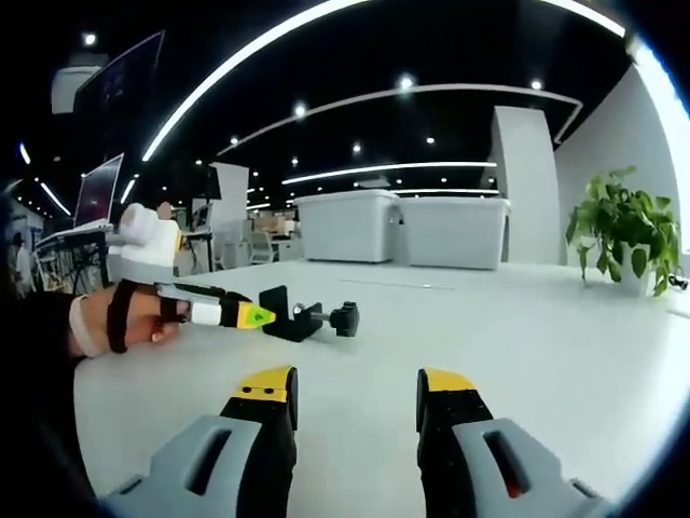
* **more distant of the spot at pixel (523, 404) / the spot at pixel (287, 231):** the spot at pixel (287, 231)
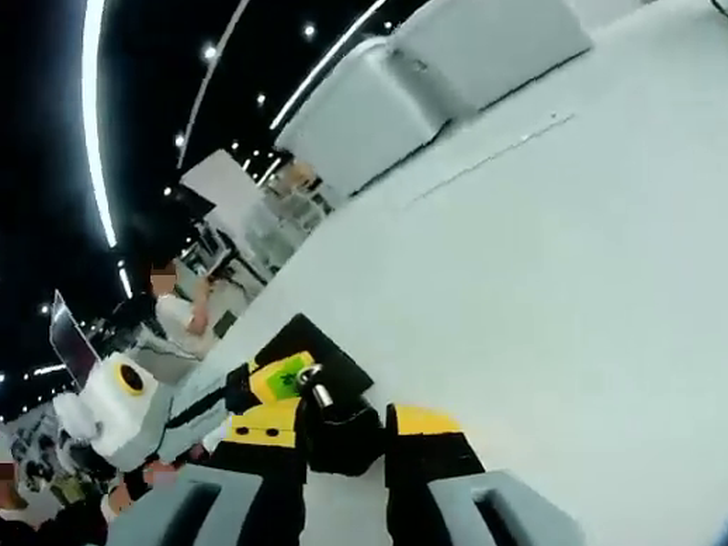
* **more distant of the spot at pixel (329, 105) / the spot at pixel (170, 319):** the spot at pixel (170, 319)
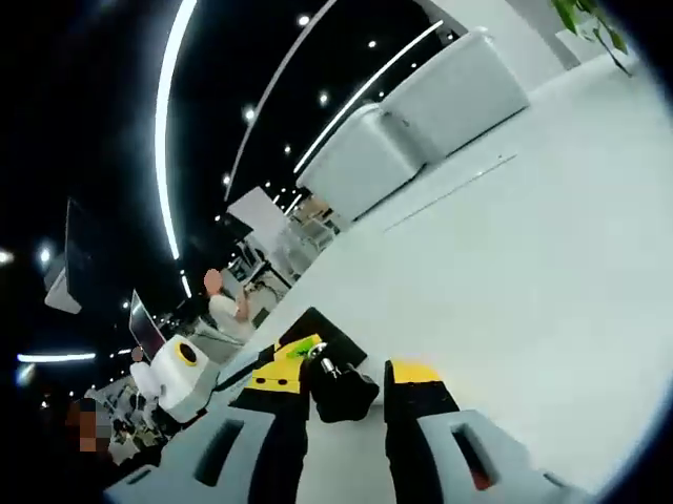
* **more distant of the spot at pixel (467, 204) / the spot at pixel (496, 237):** the spot at pixel (467, 204)
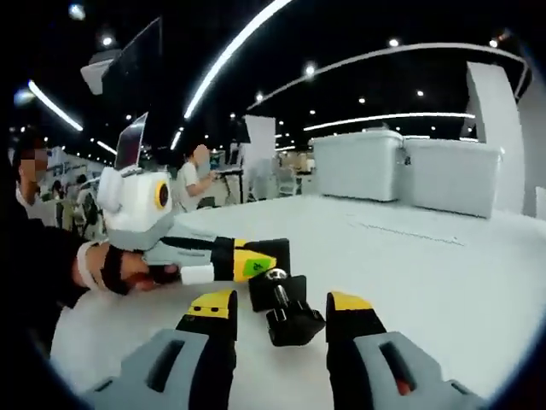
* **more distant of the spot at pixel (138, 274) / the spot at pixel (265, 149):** the spot at pixel (265, 149)
